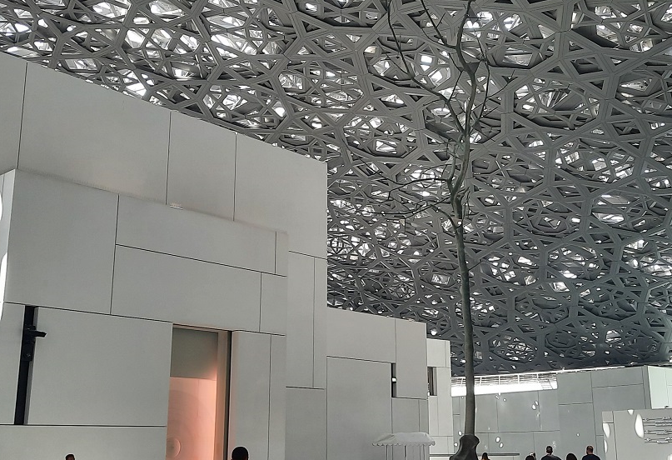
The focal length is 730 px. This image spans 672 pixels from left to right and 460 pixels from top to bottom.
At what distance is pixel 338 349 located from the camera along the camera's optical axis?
75.8 feet

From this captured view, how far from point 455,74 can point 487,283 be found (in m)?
19.6

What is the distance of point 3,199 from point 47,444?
15.5 feet

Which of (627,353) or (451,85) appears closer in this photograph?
(451,85)

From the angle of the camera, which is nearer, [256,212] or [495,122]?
[256,212]

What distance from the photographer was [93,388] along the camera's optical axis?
47.5ft

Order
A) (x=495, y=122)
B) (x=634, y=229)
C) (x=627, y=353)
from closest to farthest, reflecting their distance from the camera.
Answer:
(x=495, y=122)
(x=634, y=229)
(x=627, y=353)

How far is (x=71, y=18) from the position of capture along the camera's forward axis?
26.0 m

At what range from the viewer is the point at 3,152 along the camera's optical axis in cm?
1556

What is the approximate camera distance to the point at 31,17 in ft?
85.7

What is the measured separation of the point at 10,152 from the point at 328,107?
55.2 feet

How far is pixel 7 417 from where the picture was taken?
13.1m

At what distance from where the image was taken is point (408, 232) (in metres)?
42.7

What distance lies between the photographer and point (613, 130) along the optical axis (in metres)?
29.4

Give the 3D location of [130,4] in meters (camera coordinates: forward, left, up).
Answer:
(25.14, 7.01, 7.68)

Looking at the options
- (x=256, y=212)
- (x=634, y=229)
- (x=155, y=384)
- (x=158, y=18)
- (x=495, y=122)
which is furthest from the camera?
(x=634, y=229)

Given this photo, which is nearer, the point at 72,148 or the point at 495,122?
the point at 72,148

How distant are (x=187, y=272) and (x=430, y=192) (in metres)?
23.4

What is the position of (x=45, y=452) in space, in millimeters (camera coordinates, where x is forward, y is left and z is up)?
(13486, 5321, -4081)

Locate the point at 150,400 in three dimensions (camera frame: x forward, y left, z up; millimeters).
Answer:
(15402, 3890, -3571)

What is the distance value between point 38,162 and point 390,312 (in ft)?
122

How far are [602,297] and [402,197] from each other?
46.0ft

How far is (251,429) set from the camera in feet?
56.1
